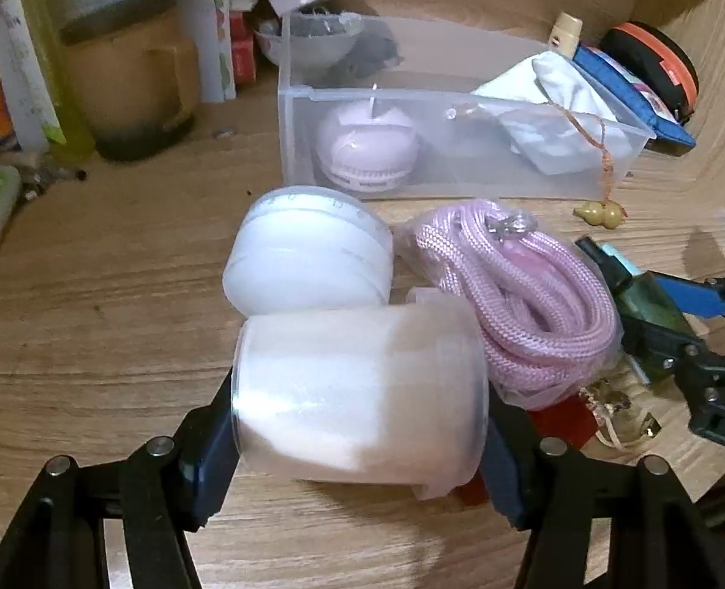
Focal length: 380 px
shallower of point <556, 395> and point <465, 105>	point <556, 395>
point <305, 220> z-depth	4.8 inches
distance camera to point <622, 455>	5.5 inches
point <465, 33>–point <570, 453> distance	12.8 inches
point <570, 453> z-depth	2.8 inches
measured distance point <309, 440> to point <622, 455>	6.1 inches
sensor-to-point <309, 440> distance	3.6 inches
Euclidean point <465, 105>–point <556, 395>	5.5 inches
